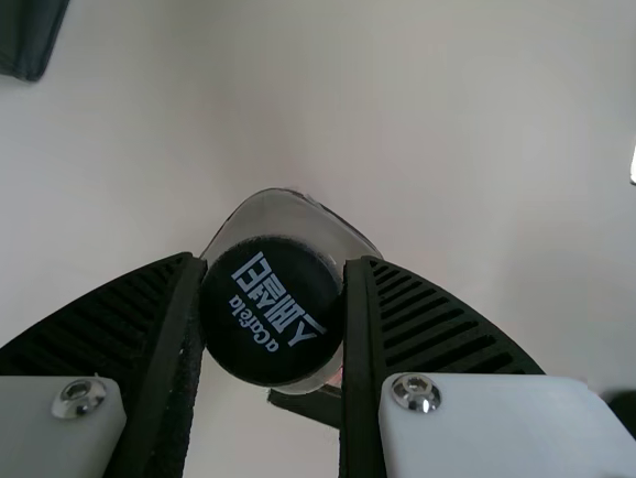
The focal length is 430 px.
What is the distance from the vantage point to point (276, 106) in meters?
0.295

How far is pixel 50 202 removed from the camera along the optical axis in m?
0.305

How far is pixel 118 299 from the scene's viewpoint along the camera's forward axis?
0.329ft

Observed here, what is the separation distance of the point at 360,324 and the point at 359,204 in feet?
0.631

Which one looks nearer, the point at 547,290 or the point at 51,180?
the point at 547,290

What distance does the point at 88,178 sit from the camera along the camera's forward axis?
303 millimetres

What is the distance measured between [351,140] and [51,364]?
0.239 meters

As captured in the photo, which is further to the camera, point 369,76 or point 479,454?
point 369,76

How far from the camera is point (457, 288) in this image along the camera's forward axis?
0.901 ft

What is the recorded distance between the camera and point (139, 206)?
298 millimetres

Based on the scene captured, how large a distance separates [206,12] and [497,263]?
0.268 metres

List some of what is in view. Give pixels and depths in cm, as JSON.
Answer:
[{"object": "coffee bottle", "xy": [272, 315], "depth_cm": 11.4}]

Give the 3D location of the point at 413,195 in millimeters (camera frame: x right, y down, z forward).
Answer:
(62, -28, 282)

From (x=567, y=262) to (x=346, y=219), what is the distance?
140 millimetres

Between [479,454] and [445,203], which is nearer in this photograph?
[479,454]

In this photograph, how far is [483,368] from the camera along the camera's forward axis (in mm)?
82

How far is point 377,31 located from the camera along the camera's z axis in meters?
0.293

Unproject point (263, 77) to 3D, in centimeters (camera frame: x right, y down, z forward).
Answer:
(-3.8, -11.3, 29.8)
